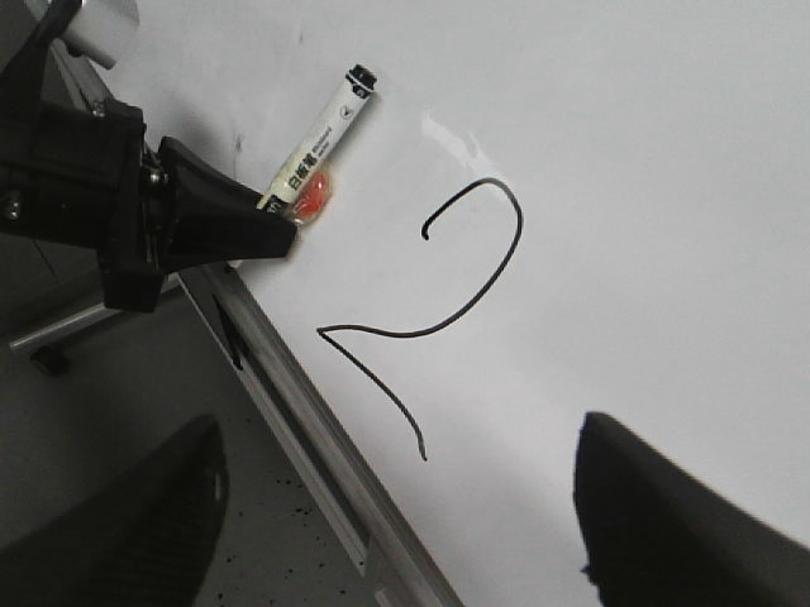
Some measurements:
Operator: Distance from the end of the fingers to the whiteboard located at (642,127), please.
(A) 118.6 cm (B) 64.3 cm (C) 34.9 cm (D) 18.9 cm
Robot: D
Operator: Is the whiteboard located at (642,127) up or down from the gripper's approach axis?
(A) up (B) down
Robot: A
